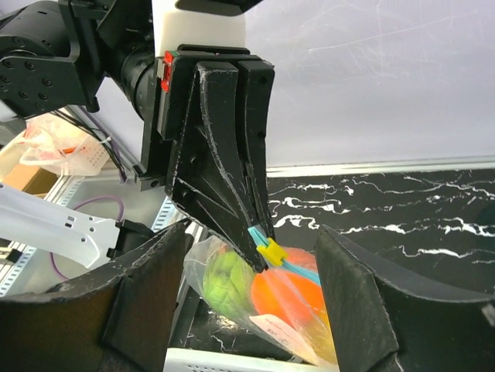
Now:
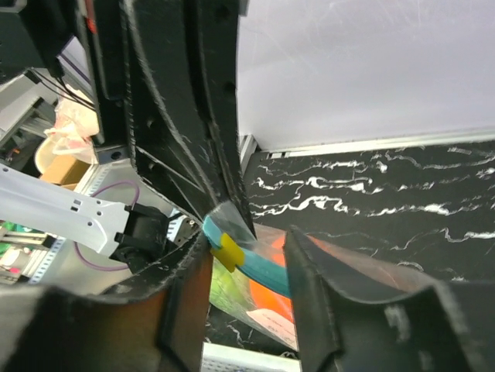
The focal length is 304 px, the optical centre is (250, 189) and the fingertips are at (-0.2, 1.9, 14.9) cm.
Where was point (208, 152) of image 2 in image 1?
[245, 185]
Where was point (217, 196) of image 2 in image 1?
[251, 221]
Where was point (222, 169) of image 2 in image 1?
[255, 199]
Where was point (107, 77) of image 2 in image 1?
[168, 123]
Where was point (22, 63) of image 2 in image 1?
[66, 101]
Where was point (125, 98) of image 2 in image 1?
[176, 139]
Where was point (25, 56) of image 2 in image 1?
[71, 95]
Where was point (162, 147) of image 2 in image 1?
[197, 178]
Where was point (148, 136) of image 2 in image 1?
[188, 169]
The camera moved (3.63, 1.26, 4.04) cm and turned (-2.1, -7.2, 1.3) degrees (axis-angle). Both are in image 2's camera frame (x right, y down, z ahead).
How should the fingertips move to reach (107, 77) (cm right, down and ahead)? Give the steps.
Same point in image 1: (168, 123)
Lens distortion: small
With the camera's turn undone = (168, 123) rotated by (2.1, 7.2, -1.3) degrees = (206, 115)
Disparity in x = 206 − 107 = 99 px
Pixels from centre = 206 − 250 = -44 px
Depth = (focal length × move right − pixels from centre × move ahead) ÷ disparity = (304 × 3.63 − (-44) × 4.04) ÷ 99 = (1103.52 − (-177.76)) ÷ 99 = 1281.28 ÷ 99 = 12.9 cm
Right of the camera = (x − centre x) × depth ÷ focal length = (107 − 250) × 12.9 ÷ 304 = -6.1 cm
Down from the camera = (y − centre y) × depth ÷ focal length = (77 − 189) × 12.9 ÷ 304 = -4.8 cm
From the fingertips = (right, down, depth) − fingertips = (-6.1, -4.8, 12.9) − (-0.2, 1.9, 14.9) = (-5.9, -6.7, -2.0) cm
Between the fingers? no
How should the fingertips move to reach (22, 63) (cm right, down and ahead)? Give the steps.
Same point in image 1: (66, 101)
Lens distortion: small
With the camera's turn undone = (66, 101) rotated by (2.1, 7.2, -1.3) degrees = (111, 98)
Disparity in x = 111 − 22 = 89 px
Pixels from centre = 111 − 250 = -139 px
Depth = (focal length × move right − pixels from centre × move ahead) ÷ disparity = (304 × 3.63 − (-139) × 4.04) ÷ 89 = (1103.52 − (-561.56)) ÷ 89 = 1665.08 ÷ 89 = 18.7 cm
Right of the camera ≈ -14.2 cm
Down from the camera ≈ -7.9 cm
From the fingertips = (right, down, depth) − fingertips = (-14.2, -7.9, 18.7) − (-0.2, 1.9, 14.9) = (-14.0, -9.8, 3.8) cm
Between the fingers? no
